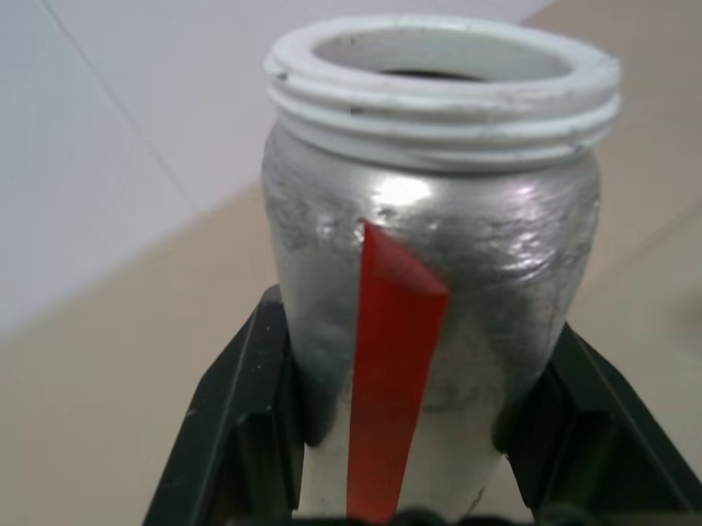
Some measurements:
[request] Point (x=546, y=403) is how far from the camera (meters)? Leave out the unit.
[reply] 0.064
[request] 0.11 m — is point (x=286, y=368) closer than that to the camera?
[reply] yes
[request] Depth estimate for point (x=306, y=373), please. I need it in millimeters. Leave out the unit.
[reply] 65
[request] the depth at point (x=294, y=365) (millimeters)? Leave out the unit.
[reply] 68
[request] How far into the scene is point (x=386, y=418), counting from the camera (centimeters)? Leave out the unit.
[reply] 6.1
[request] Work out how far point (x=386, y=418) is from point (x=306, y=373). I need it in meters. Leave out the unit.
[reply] 0.014
